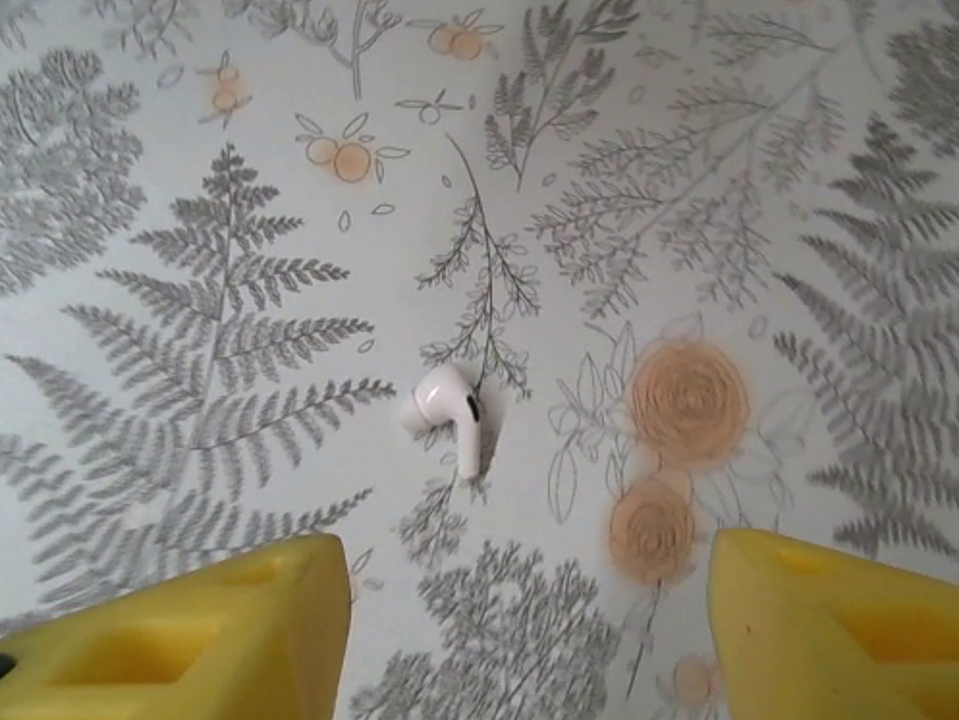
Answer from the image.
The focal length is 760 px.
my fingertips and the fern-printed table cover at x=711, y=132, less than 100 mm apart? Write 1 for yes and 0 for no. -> 0
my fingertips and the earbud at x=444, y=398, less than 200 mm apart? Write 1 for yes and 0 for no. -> 1
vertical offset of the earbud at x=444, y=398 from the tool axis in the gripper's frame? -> down 51 mm
